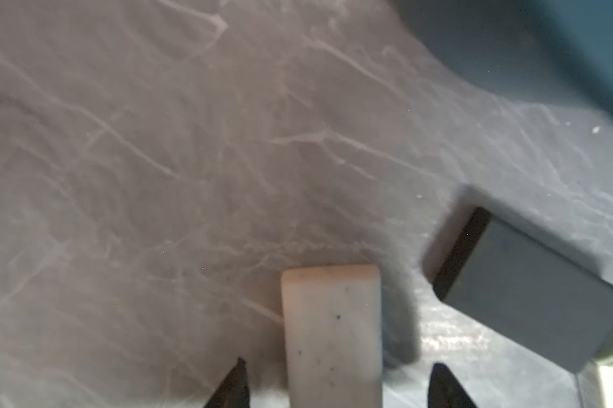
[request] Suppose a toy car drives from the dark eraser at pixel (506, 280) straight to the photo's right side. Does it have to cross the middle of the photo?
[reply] no
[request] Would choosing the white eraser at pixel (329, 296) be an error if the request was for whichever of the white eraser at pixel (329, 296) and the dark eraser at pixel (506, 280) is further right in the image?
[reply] yes
